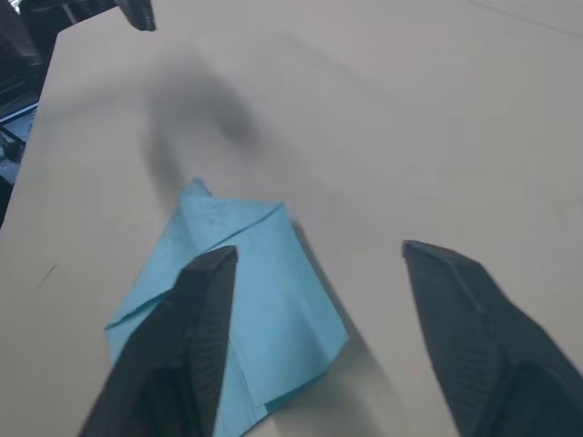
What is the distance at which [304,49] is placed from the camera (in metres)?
0.32

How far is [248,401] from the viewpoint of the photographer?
13.6 centimetres

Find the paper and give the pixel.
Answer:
[237, 283]

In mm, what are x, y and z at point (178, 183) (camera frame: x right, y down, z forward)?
(-75, -22, 235)

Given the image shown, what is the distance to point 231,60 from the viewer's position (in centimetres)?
33.4

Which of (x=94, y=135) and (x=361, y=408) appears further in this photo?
(x=94, y=135)

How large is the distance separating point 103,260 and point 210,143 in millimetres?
107

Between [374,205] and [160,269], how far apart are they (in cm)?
11.7

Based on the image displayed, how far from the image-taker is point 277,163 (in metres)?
0.22

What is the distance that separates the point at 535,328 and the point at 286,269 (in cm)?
10.9

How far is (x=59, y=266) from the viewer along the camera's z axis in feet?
0.69

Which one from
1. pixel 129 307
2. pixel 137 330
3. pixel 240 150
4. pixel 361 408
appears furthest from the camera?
pixel 240 150

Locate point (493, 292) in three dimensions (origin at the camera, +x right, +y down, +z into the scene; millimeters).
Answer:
(40, 15, 69)

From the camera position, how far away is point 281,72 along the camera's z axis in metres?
0.30

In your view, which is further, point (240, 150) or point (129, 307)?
point (240, 150)

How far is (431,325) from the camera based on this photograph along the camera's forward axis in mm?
84

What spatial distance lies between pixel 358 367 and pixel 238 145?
0.17m

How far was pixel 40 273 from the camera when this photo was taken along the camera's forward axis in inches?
8.30
